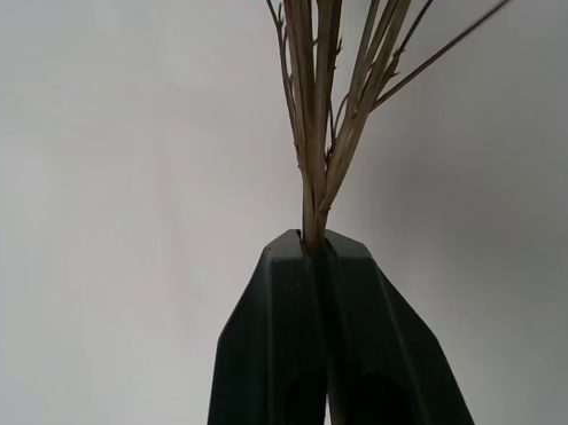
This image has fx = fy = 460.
Input: Which sits in front relative to the camera, pixel x=297, y=118 or pixel x=193, y=285?
Output: Pixel x=297, y=118.
Input: Is pixel x=172, y=251 nearer the camera than pixel x=348, y=309 is? Write 1 for yes and 0 for no.
Output: 0
Input: Which one is more in the foreground, pixel x=337, y=257 or pixel x=140, y=238?
Output: Pixel x=337, y=257.
Input: Are the camera and pixel x=324, y=79 more than 20 cm apart? Write 1 for yes and 0 for no.
Output: 0
Input: How much distance lies between pixel x=193, y=285 and pixel x=297, y=118, point to point?
Output: Around 10.1 cm.
Input: How far would I have to move to get from pixel x=348, y=309 to pixel x=337, y=257 in a straight line?
Output: Around 1.4 cm.
Input: Quick check: how far is pixel x=172, y=251 from pixel x=324, y=79?
Output: Around 10.8 cm.
